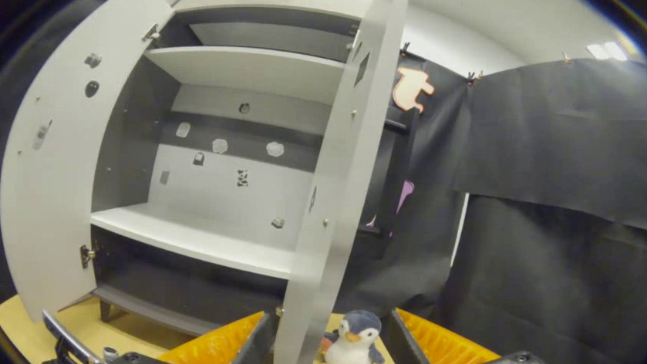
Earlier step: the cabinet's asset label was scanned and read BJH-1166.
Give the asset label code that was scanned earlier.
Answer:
The scanned asset label code was BJH-1166.
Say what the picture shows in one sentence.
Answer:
The picture shows a gripper with orange fingers near a toy penguin, in front of an open cabinet with empty shelves.
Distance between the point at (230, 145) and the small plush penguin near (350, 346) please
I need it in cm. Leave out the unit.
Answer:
65.4
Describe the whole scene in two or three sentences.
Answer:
A white and dark grey cabinet stands with its doors open, showing empty shelves and a back panel dotted with small patches. Black sheets hang behind it and to the right, held up by clips. At the bottom, a toy penguin sits between two orange gripper fingers.
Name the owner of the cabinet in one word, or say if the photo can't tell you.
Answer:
Unknown
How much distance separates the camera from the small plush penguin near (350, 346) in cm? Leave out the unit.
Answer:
44.6
